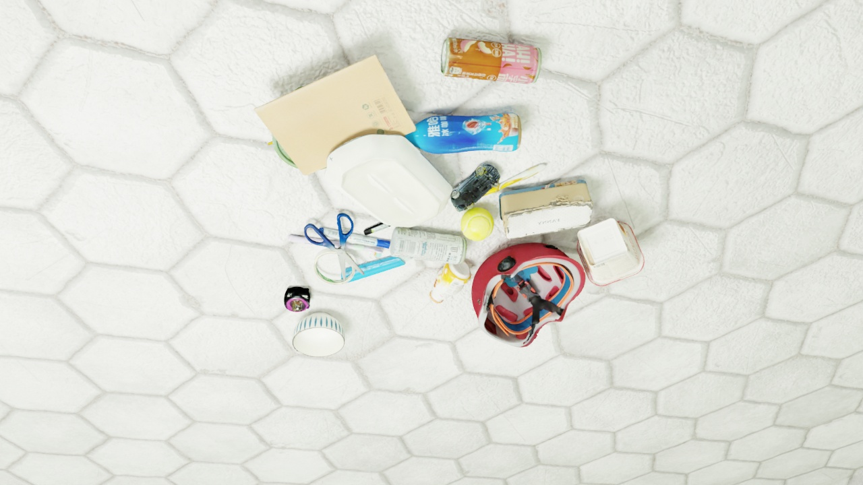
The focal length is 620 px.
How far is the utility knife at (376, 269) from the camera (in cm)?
129.3
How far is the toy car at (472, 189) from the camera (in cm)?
114.5
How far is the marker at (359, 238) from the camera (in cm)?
123.1
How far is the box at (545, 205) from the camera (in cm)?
117.8
